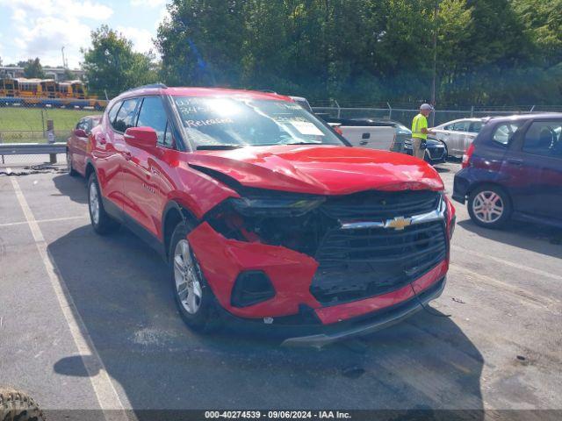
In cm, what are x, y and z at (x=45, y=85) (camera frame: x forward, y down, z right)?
(5762, -1487, -2802)

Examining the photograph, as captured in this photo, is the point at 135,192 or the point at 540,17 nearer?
the point at 135,192

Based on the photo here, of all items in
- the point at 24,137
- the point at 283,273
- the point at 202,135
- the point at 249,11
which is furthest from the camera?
the point at 249,11

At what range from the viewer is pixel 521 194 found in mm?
6816

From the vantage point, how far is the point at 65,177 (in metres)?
11.4

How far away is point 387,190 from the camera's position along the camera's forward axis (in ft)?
10.3

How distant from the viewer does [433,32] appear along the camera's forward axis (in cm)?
3102

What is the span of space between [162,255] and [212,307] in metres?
1.03

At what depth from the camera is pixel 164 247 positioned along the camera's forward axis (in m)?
4.14

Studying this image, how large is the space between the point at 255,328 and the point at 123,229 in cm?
417

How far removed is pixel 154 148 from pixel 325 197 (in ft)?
6.57

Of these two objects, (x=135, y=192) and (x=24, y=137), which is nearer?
(x=135, y=192)

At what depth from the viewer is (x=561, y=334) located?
12.7ft

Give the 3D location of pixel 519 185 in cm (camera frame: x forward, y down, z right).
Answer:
(683, -35, 336)

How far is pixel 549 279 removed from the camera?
5160 millimetres

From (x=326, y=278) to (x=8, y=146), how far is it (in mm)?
11926

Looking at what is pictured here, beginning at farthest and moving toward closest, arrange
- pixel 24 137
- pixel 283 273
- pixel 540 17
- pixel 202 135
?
pixel 540 17 > pixel 24 137 > pixel 202 135 > pixel 283 273

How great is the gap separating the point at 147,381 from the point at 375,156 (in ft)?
7.58

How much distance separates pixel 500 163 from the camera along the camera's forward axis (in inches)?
279

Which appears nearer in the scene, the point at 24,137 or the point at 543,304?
the point at 543,304

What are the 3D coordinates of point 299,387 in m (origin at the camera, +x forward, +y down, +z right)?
(3.06, 1.12, 0.11)

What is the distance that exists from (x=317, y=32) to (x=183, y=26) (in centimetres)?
856

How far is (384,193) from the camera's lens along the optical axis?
123 inches
